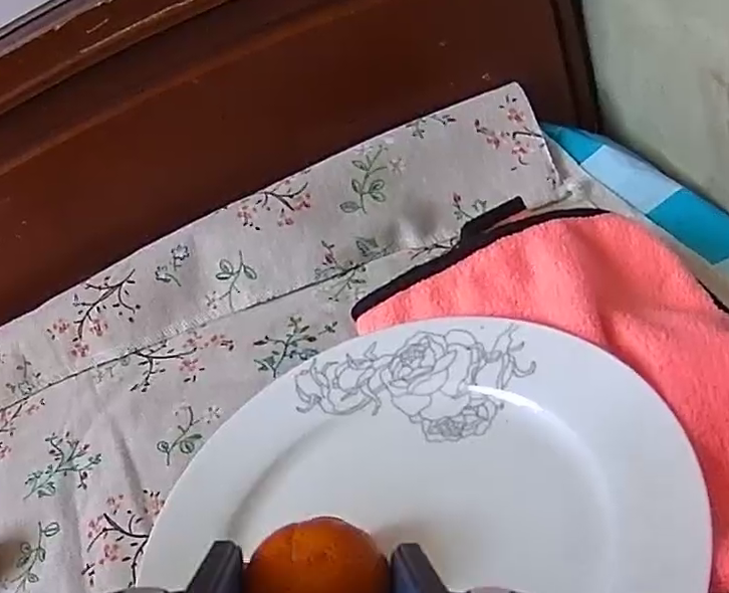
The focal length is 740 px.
distance camera to the spot at pixel <52, 54>: 34.7 cm
the spot at pixel <504, 483> depth (from camera): 25.0 cm
camera depth of the spot at pixel <311, 91>: 41.3 cm
camera-to-spot at pixel <159, 309> distance: 40.4 cm
the spot at pixel <134, 320> depth estimate: 40.2 cm
